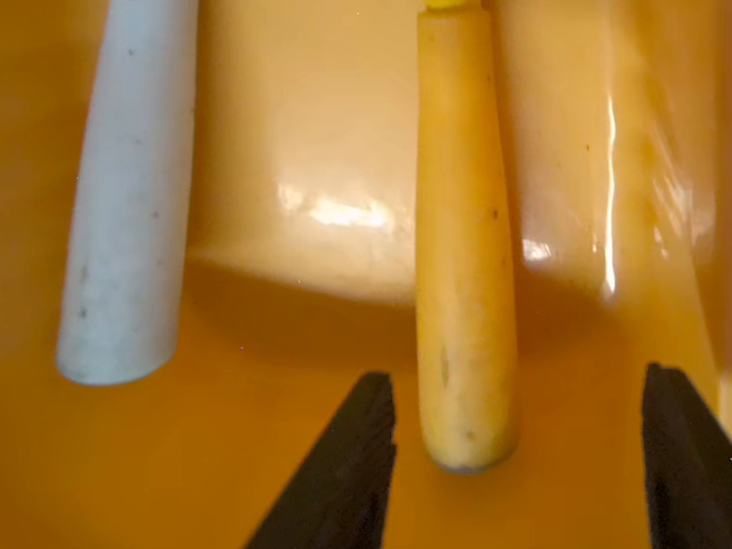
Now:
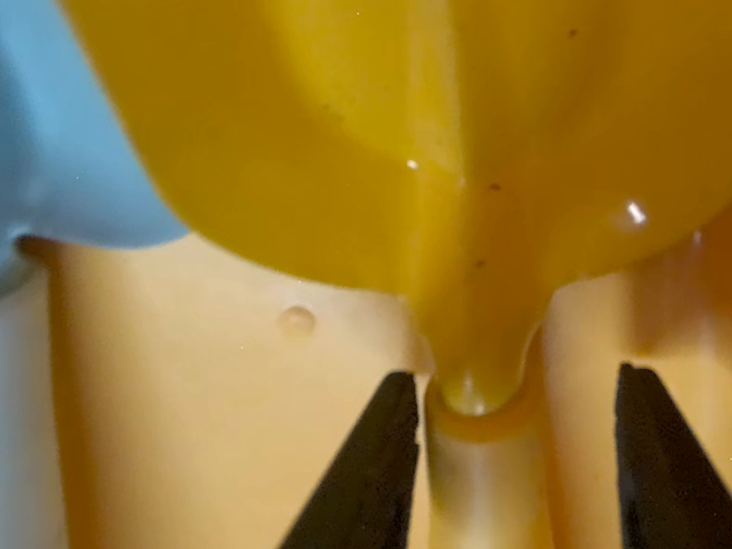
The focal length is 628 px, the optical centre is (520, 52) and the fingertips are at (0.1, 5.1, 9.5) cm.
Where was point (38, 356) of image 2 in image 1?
out of view
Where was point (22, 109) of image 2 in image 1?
out of view
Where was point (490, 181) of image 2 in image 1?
out of view
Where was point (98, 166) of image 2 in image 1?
out of view
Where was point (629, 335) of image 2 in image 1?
[559, 6]
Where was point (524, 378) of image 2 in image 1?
out of view
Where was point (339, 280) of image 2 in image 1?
out of view
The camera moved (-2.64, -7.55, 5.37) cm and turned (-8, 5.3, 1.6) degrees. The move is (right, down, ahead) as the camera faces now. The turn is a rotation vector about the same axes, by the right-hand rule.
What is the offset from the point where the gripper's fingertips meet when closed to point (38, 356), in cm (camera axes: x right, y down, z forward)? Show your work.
In image 1: out of view, so can't triangulate
Estimated depth ≈ 8.7 cm
Right of the camera ≈ -6.7 cm
Down from the camera ≈ 3.9 cm
From the fingertips = (right, down, depth) - fingertips = (-6.7, 3.9, 8.7) - (0.1, 5.1, 9.5) = (-6.8, -1.2, -0.8) cm
Between the fingers? no
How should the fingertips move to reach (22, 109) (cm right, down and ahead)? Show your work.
In image 1: out of view, so can't triangulate
Estimated depth ≈ 7.8 cm
Right of the camera = (x - centre x) · depth / focal length = (22 - 520) · 7.8 / 628 = -6.2 cm
Down from the camera = (y - centre y) · depth / focal length = (109 - 52) · 7.8 / 628 = 0.7 cm
From the fingertips = (right, down, depth) - fingertips = (-6.2, 0.7, 7.8) - (0.1, 5.1, 9.5) = (-6.3, -4.4, -1.7) cm
Between the fingers? no
